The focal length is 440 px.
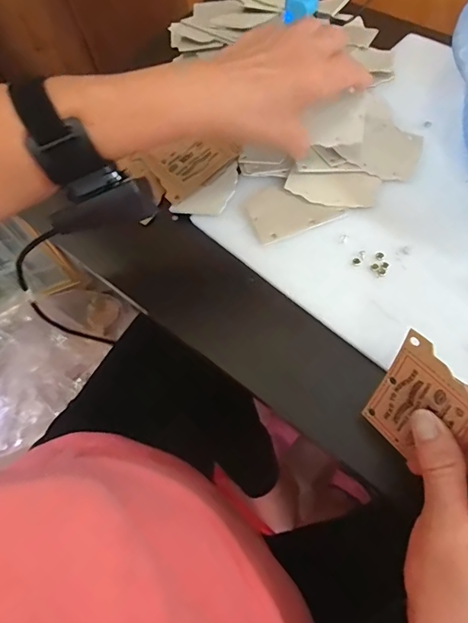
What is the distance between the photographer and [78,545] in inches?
9.25

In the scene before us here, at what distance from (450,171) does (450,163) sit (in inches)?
0.46

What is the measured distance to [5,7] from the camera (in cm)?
67.1

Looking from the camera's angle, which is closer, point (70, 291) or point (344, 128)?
point (344, 128)

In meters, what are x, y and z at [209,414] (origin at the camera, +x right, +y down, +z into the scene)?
(-0.040, 0.179, 0.816)

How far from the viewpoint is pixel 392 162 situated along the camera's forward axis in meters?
0.400

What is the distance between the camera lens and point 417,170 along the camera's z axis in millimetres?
398

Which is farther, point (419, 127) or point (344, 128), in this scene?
point (419, 127)

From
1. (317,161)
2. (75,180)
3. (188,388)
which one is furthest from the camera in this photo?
(188,388)

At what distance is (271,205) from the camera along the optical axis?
396 millimetres

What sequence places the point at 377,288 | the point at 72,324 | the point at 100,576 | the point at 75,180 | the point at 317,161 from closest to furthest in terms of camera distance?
the point at 100,576 < the point at 75,180 < the point at 377,288 < the point at 317,161 < the point at 72,324

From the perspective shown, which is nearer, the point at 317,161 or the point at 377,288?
the point at 377,288

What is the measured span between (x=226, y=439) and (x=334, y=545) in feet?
1.208

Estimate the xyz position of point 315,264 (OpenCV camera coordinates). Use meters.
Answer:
(0.070, -0.041, 0.370)

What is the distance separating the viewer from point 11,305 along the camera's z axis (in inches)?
37.37

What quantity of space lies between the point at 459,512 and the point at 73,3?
859mm

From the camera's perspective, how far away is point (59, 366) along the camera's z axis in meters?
1.073

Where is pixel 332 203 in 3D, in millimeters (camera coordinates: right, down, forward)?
(90, -99, 390)

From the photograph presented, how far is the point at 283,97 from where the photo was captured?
292mm

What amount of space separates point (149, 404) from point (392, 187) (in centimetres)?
56.9

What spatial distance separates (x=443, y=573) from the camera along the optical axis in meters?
0.226

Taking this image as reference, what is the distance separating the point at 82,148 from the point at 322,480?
2.903 feet

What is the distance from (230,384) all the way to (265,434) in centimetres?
10.6
